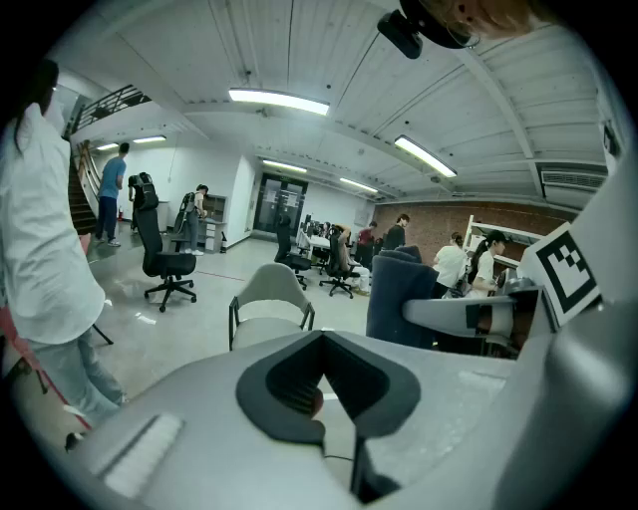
Find the depth of the spot at (x=238, y=327).
Answer: Around 0.84 meters.
Identify the one closer to the camera: the spot at (x=291, y=186) or the spot at (x=228, y=171).
Answer: The spot at (x=228, y=171).
Estimate the camera's range to the spot at (x=453, y=225).
Answer: Around 2.72 meters.
